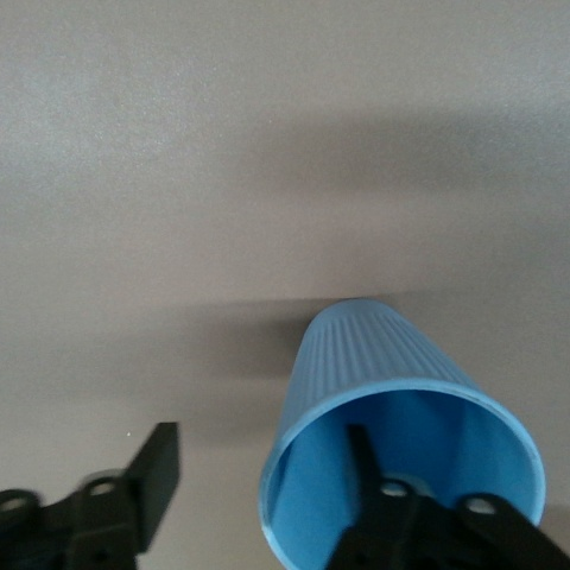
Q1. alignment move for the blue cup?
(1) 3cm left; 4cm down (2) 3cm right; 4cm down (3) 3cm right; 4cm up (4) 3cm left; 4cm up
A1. (3) 3cm right; 4cm up

